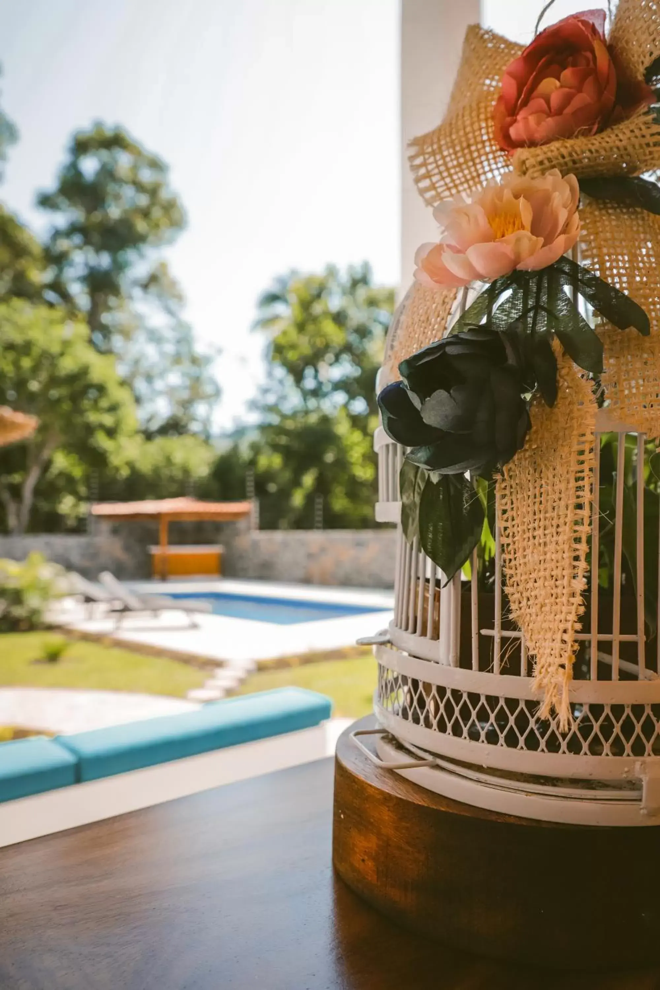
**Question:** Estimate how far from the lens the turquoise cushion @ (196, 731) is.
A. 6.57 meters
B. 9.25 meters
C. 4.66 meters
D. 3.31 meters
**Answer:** C. 4.66 meters

